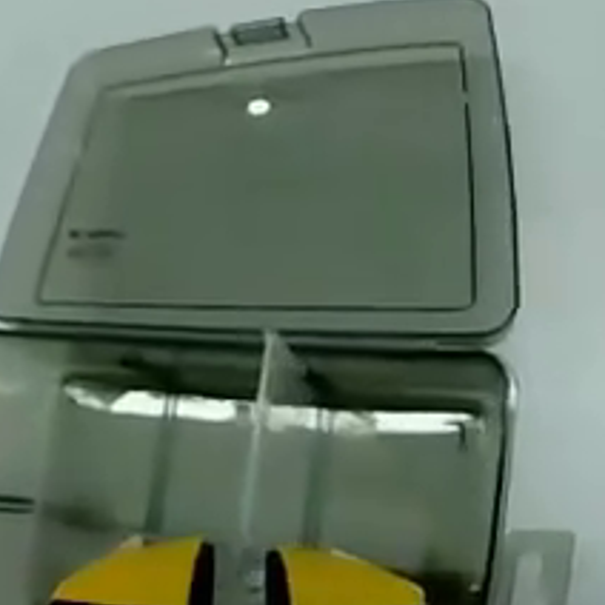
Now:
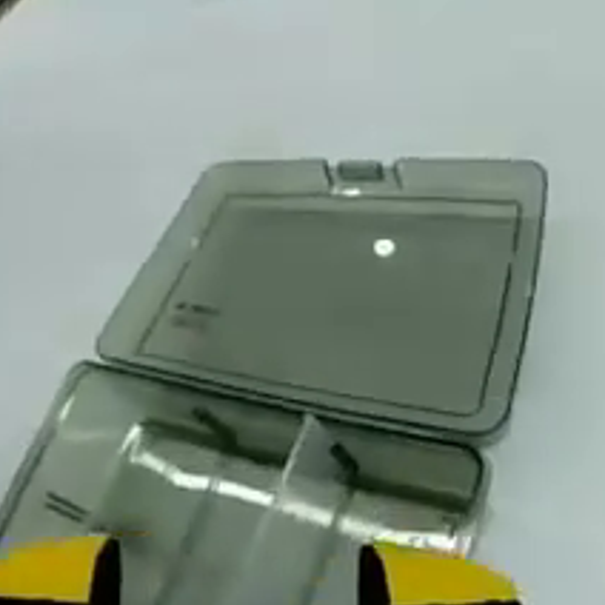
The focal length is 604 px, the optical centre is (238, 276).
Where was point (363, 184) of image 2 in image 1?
[264, 47]
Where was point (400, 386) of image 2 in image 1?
[369, 286]
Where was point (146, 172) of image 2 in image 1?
[5, 84]
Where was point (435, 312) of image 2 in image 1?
[388, 187]
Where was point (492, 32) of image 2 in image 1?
out of view
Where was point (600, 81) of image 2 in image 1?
out of view
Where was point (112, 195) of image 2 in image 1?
out of view
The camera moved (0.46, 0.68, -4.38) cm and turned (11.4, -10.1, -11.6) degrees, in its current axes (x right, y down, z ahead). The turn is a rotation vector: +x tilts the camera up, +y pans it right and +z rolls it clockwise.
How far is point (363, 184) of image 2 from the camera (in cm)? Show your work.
In image 1: (264, 47)
Lens distortion: too large to triangulate
Estimated depth: about 25.4 cm
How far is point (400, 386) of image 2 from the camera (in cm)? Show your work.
In image 1: (369, 286)
Lens distortion: too large to triangulate
Estimated depth: about 19.0 cm
